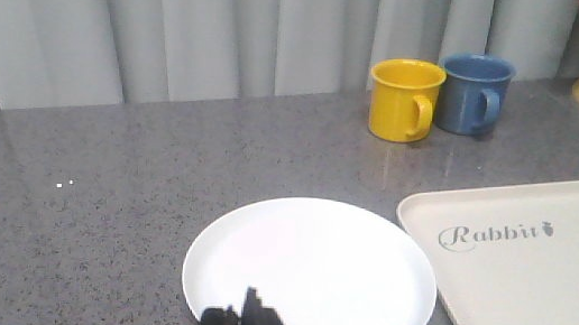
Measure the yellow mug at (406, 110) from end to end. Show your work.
True size ≈ 9.4 cm
Edge pixels: (405, 142), (409, 59)
Apparent size = sqrt((409 - 405)^2 + (142 - 59)^2) = 83 px
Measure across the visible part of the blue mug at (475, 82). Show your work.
True size ≈ 9.4 cm
Edge pixels: (470, 135), (479, 53)
Apparent size = sqrt((479 - 470)^2 + (135 - 53)^2) = 82 px
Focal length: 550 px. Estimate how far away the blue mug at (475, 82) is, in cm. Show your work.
Distance = focal length * true size / apparent size = 550 * 9.4 / 82 = 63.0 cm
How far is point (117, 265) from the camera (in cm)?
45.1
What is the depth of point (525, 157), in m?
0.568
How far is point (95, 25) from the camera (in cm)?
63.6
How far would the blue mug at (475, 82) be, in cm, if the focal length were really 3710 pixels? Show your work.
Distance = focal length * true size / apparent size = 3710 * 9.4 / 82 = 425.3 cm
